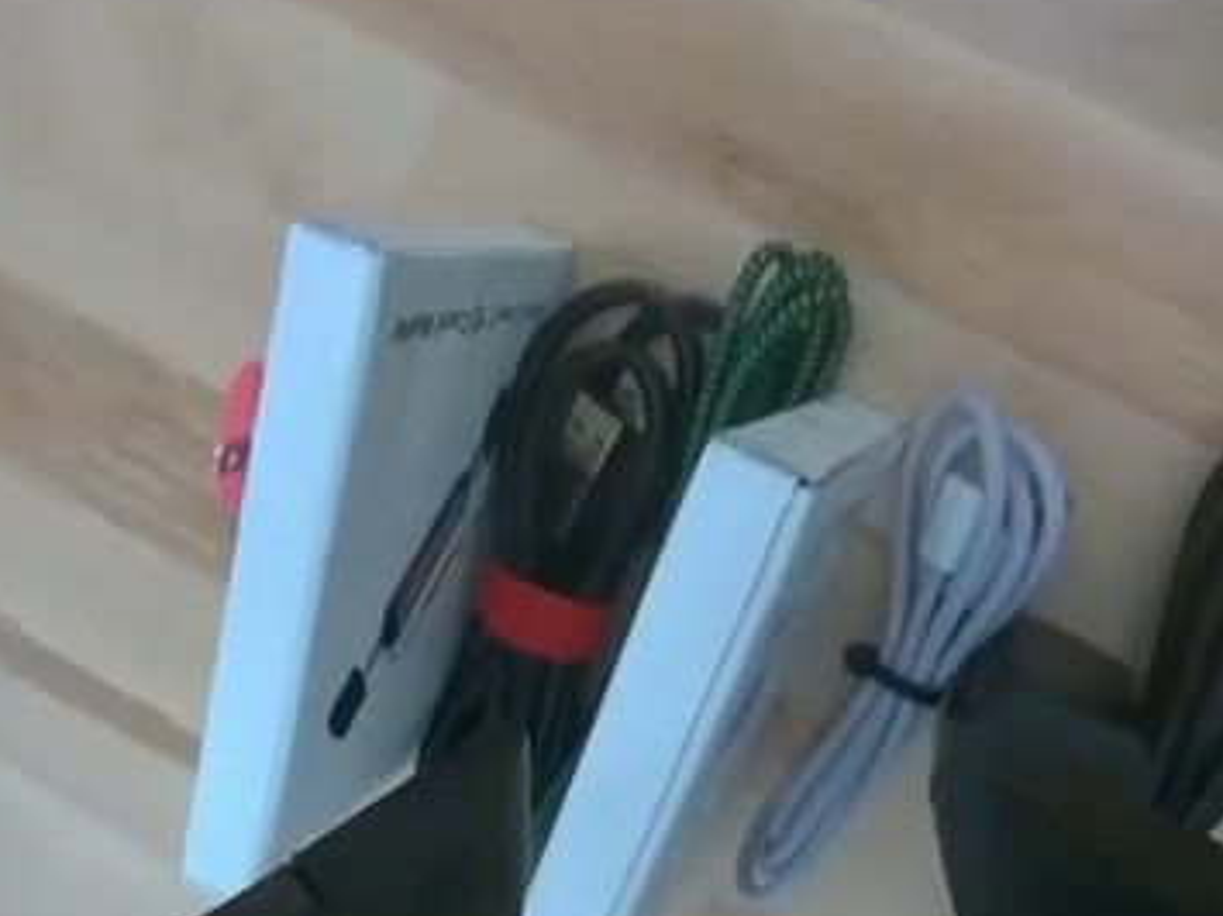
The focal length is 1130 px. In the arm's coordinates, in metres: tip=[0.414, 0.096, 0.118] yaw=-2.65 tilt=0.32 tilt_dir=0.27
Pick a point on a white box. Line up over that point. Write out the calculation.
White box: pixel (790, 470)
Going straight down, the gripper lands at: (882, 494)
Error right in the image ~ -0.004 m
Error up in the image ~ 0.019 m
Image right, in the arm's axes = (cos(yaw), sin(yaw)) = (cos(-2.65), sin(-2.65)) = (-0.882, -0.472)
Image up, in the arm's axes = (-sin(yaw), cos(yaw)) = (0.472, -0.882)
Move = error right * image right + error up * image up = -0.004 * (-0.882, -0.472) + 0.019 * (0.472, -0.882) = (0.012, -0.015) m
Goal = tip + move = (0.414, 0.096) + (0.012, -0.015) = (0.426, 0.081) m
Distance to move = sqrt(0.012**2 + (-0.015)**2) = 0.019 m
Lined up before moving (within 0.02 m)? 0.019 < 0.02, so yes
